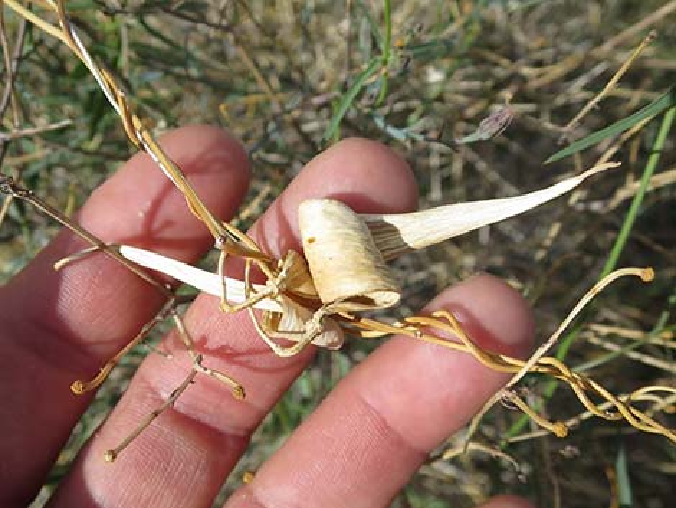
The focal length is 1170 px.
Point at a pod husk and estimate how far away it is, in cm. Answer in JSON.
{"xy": [344, 258], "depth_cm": 17.5}
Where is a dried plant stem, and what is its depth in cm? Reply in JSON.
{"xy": [555, 337], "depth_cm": 17.3}
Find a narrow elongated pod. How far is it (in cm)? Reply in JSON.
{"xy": [460, 218], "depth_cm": 17.7}
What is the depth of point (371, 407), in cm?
19.7
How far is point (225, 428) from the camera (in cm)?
20.3
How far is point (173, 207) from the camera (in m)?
0.196
